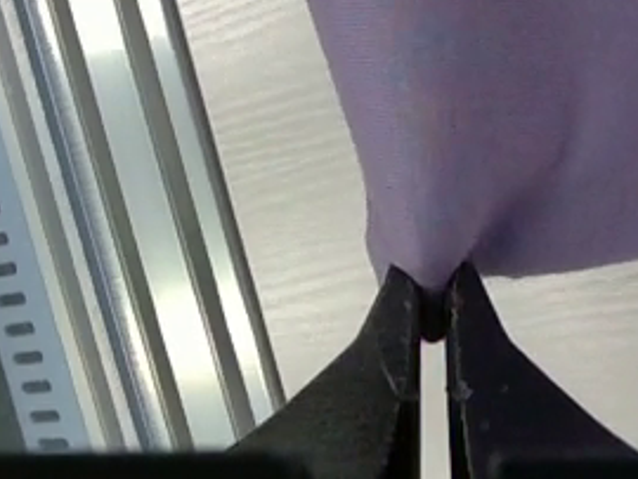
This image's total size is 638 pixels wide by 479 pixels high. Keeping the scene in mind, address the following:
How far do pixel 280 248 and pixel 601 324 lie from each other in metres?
0.096

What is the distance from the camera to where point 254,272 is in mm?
276

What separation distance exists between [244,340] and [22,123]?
110 millimetres

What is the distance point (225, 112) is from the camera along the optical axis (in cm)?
26.8

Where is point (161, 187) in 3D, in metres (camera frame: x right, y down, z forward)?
(-0.047, -0.016, 0.289)

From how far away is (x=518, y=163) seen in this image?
0.146 meters

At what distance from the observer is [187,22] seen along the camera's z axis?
10.58 inches

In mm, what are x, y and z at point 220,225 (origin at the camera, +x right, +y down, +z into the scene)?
(-28, -5, 277)

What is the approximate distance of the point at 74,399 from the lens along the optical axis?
339mm

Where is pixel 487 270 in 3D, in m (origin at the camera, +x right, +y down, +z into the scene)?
(0.028, 0.005, 0.150)

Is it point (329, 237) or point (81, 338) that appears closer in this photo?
point (329, 237)

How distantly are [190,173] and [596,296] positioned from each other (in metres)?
0.128

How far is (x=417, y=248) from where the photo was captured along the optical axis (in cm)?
14.4

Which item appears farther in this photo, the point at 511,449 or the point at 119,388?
the point at 119,388

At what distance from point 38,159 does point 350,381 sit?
0.797 feet

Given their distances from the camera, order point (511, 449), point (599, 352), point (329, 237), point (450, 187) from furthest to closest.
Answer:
1. point (329, 237)
2. point (599, 352)
3. point (450, 187)
4. point (511, 449)

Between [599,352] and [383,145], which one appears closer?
[383,145]

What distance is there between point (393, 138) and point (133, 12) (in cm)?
16.1

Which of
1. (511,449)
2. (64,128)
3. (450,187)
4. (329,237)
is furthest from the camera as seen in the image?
(64,128)

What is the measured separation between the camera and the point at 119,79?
29.0 cm

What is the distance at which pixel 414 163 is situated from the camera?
0.468 ft

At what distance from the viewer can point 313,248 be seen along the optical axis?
260mm
